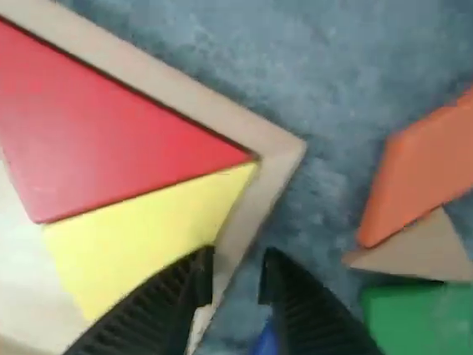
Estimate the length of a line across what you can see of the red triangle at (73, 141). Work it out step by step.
Physical span ≈ 4.8 cm
Opposite edges: (32, 219), (107, 79)
Span in pixels = sqrt((107 - 32)^2 + (219 - 79)^2) = 159 px
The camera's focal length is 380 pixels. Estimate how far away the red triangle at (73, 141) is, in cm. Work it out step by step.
Distance from the camera = focal length * physical span / span in pixels = 380 * 4.8 / 159 = 11.5 cm
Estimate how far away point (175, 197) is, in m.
0.11
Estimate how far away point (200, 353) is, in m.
0.14
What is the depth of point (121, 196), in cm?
11.4
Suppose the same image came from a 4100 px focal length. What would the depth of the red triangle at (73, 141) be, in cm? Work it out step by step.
Distance from the camera = focal length * physical span / span in pixels = 4100 * 4.8 / 159 = 123.8 cm
